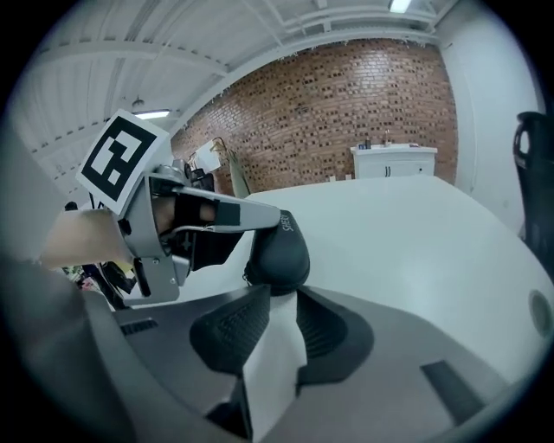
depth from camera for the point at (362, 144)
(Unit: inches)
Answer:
57.3 in
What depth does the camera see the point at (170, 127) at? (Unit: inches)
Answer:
93.7 in
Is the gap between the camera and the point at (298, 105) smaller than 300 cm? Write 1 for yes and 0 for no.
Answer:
1
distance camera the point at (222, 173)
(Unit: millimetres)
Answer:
2518 mm
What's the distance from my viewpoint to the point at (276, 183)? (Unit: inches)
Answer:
89.5 in
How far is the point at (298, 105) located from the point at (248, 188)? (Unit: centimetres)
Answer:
148.5 cm
